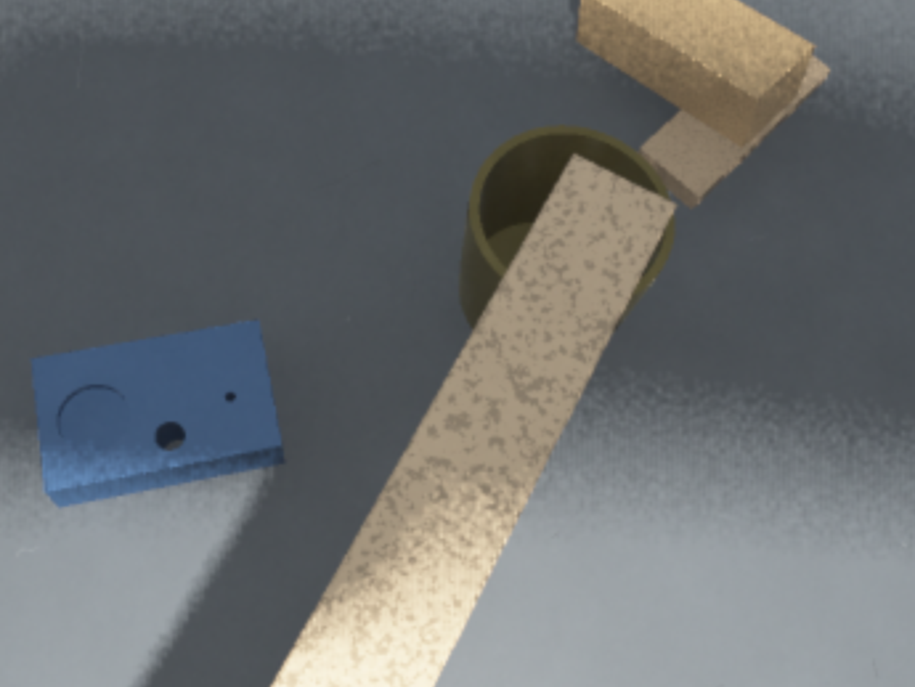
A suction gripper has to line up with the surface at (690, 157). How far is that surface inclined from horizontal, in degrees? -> About 0°
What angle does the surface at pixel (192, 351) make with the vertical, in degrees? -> About 90°
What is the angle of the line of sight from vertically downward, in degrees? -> About 23°
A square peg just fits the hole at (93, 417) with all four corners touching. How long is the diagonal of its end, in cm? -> About 3 centimeters
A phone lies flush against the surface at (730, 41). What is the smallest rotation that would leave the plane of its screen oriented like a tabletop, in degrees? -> About 10°
